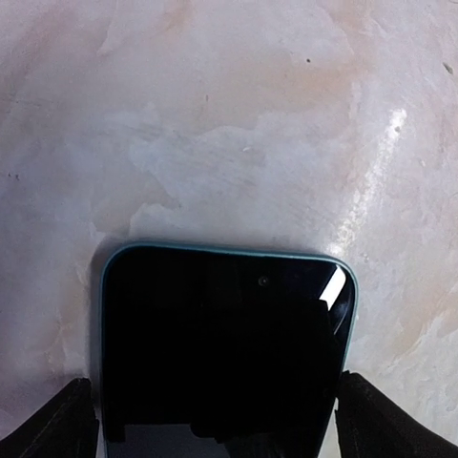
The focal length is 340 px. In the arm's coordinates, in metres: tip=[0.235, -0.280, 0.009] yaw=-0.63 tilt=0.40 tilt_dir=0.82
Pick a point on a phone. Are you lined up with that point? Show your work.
Phone: at (225, 341)
Going straight down, the gripper lands at: (214, 394)
Error right in the image ≈ 0.003 m
Error up in the image ≈ 0.018 m
Image right, in the arm's axes = (cos(yaw), sin(yaw)) = (cos(-0.63), sin(-0.63)) = (0.808, -0.589)
Image up, in the arm's axes = (-sin(yaw), cos(yaw)) = (0.589, 0.808)
Move = error right × image right + error up × image up = 0.003 × (0.808, -0.589) + 0.018 × (0.589, 0.808) = (0.013, 0.013) m
Goal = tip + move = (0.235, -0.280) + (0.013, 0.013) = (0.248, -0.267) m
Length of the move = √(0.013² + 0.013²) = 0.018 m
Lined up (within 0.02 m)? 0.018 < 0.02, so yes
